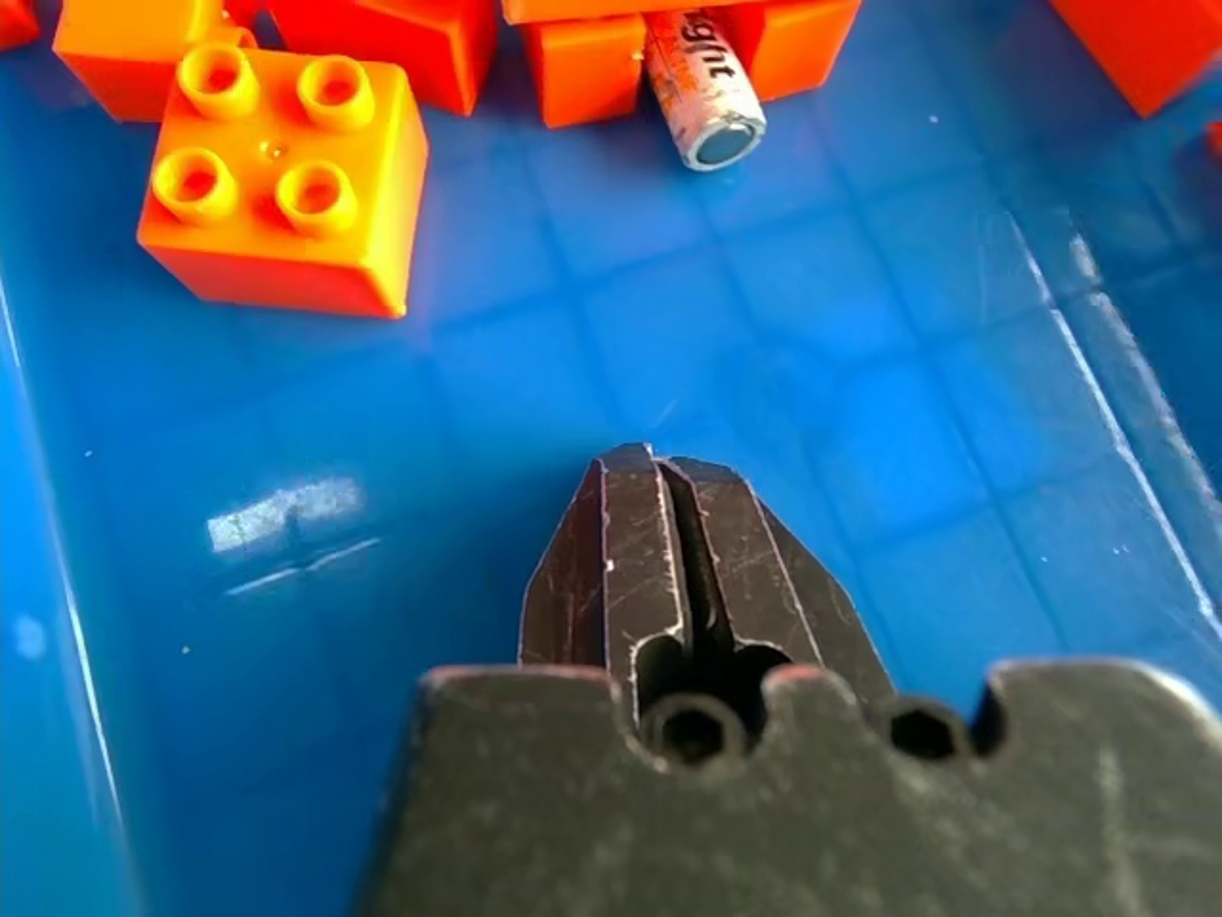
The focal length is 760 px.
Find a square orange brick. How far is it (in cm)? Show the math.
Pixel: (287, 182)
Opposite edges: (153, 165), (418, 194)
Size in pixels = √((418 - 153)² + (194 - 165)²) = 267 px
True size ≈ 3.4 cm
Distance = focal length · true size / size in pixels = 760 · 3.4 / 267 = 9.7 cm
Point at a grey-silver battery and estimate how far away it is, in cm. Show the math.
Pixel: (701, 86)
Opposite edges: (659, 102), (742, 66)
Size in pixels = √((742 - 659)² + (102 - 66)²) = 90 px
True size ≈ 1.3 cm
Distance = focal length · true size / size in pixels = 760 · 1.3 / 90 = 11.0 cm
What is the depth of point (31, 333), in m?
0.108
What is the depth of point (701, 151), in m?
0.116
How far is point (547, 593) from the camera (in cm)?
7.2
